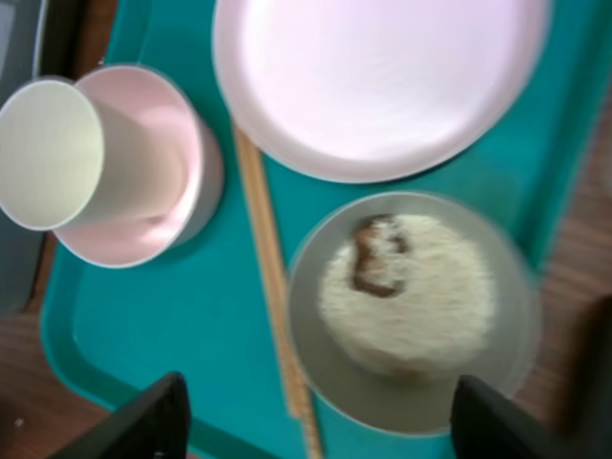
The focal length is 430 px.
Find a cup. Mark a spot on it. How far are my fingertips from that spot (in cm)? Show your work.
Where the fingertips would meet: at (318, 397), depth ≈ 9.5 cm
Cup: at (84, 171), depth ≈ 21.7 cm
Forward = object depth − fingertip depth = 21.7 − 9.5 = 12.2 cm
Right of the fingertips ≈ -11.8 cm
Down from the fingertips ≈ -6.9 cm
Distance = √(forward² + right² + down²) = √(12.2² + (-11.8)² + (-6.9)²) = 18.3 cm
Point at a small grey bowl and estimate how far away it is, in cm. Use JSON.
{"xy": [400, 407], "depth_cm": 22.4}
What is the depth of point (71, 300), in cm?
31.9
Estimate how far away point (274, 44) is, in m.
0.27
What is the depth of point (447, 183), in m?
0.25
